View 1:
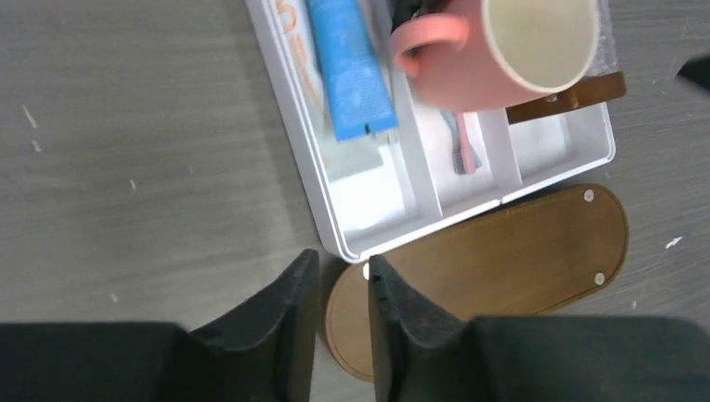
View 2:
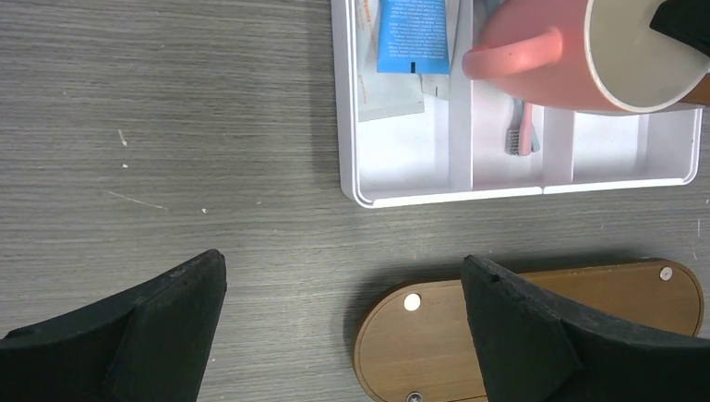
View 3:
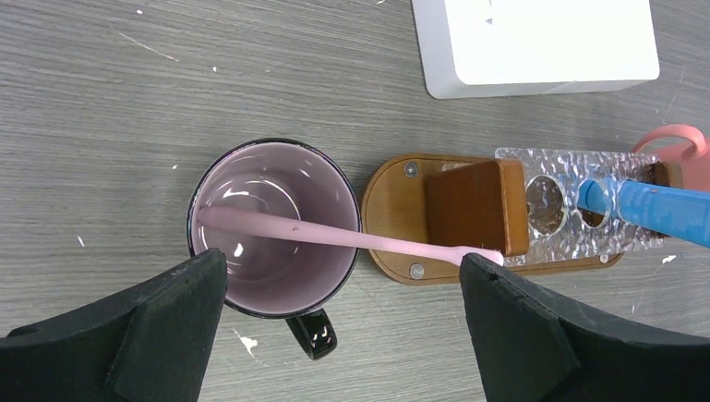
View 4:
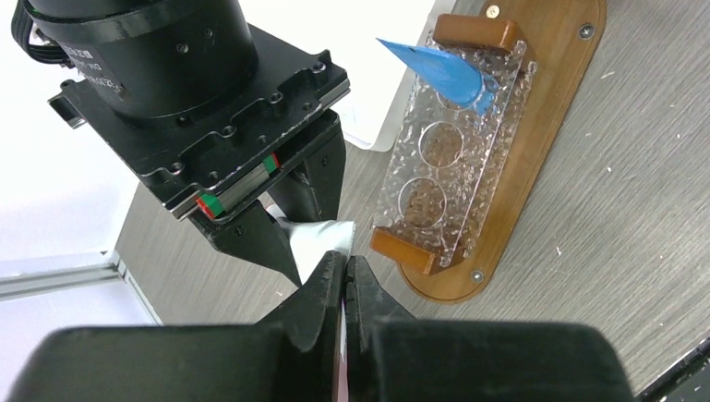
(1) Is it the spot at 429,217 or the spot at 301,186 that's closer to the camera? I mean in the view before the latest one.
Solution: the spot at 301,186
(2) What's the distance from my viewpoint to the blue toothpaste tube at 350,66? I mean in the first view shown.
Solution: approximately 25.2 centimeters
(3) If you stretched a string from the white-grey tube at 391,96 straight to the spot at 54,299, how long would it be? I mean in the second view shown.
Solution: approximately 25.3 centimeters
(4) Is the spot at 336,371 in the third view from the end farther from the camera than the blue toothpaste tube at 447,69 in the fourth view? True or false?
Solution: true
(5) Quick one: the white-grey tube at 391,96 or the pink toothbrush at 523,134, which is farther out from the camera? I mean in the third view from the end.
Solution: the pink toothbrush
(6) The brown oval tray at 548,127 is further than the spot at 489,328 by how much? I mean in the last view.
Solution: approximately 29.5 centimeters
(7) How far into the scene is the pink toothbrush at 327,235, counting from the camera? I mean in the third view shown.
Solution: approximately 21.1 centimeters
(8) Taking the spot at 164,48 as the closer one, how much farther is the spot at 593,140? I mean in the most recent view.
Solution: approximately 21.9 centimeters
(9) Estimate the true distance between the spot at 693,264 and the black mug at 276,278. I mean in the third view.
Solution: approximately 53.6 centimeters
